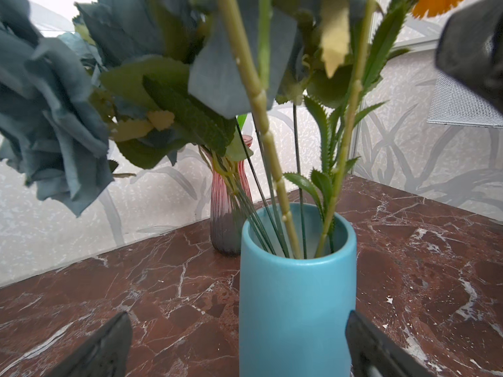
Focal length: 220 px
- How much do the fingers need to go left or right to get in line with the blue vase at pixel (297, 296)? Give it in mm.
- Right 31 mm.
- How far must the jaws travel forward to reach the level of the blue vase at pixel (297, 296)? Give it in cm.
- 1.9 cm.
